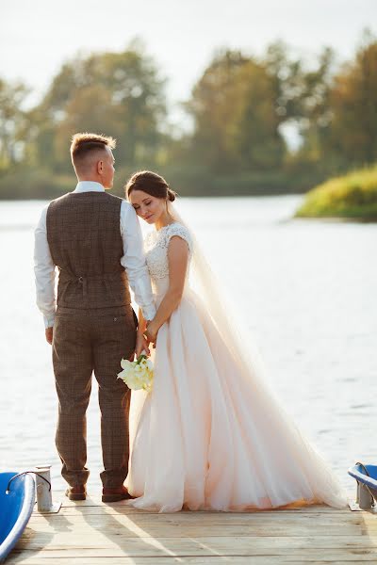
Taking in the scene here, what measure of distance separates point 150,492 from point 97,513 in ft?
0.86

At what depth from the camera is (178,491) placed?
25.2 feet

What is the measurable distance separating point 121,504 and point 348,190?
5308 centimetres

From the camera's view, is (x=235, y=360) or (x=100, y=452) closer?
(x=235, y=360)

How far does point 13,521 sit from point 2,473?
0.40 meters

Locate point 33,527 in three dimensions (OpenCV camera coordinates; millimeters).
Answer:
(-624, 989, 7345)

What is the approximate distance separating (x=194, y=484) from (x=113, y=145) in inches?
59.6

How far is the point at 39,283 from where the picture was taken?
7843mm

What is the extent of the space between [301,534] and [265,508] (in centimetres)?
68

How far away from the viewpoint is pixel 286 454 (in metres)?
7.94

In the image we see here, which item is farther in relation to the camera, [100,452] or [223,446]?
[100,452]

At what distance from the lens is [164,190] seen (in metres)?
7.92

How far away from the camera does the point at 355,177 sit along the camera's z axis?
6336 centimetres

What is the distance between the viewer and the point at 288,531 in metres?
7.16

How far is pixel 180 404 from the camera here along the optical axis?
780cm

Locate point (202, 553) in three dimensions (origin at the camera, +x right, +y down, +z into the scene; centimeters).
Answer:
(5, 100, 674)

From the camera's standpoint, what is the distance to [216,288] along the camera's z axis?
27.0 feet

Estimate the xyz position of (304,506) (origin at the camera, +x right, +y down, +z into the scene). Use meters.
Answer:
(0.50, 0.96, 7.83)

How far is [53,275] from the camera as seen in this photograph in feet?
25.9

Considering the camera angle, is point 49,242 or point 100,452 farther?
point 100,452

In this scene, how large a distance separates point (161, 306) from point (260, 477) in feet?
2.79
